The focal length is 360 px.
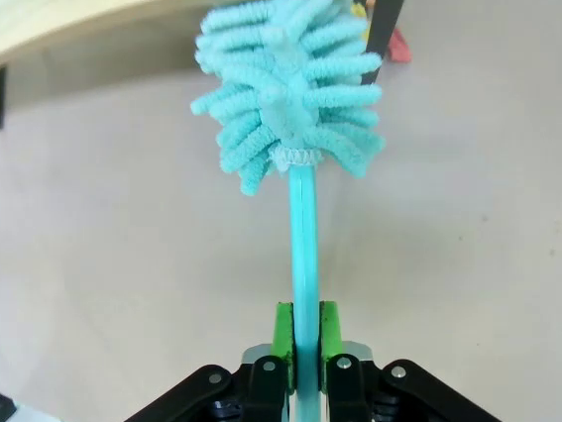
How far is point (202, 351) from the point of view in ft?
1.03

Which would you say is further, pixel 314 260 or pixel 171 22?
pixel 171 22

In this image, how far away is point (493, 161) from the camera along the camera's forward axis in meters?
0.25

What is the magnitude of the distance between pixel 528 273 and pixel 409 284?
0.369 ft

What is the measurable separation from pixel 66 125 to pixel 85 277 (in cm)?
15.5

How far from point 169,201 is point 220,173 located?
52 mm

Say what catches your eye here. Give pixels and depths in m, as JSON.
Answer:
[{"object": "duster", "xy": [286, 92], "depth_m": 0.113}]

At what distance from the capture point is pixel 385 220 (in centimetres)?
27.2

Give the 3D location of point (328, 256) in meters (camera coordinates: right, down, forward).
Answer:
(0.038, 0.036, 0.283)

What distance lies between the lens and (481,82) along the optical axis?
24.4 centimetres

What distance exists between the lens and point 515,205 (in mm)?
252

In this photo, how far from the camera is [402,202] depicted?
268 mm

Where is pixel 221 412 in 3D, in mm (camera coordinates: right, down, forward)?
(-18, 61, 95)

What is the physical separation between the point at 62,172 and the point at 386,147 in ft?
0.99

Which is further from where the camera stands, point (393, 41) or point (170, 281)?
point (170, 281)

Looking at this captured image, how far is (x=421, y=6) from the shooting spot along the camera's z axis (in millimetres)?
243

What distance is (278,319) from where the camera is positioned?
5.07 inches
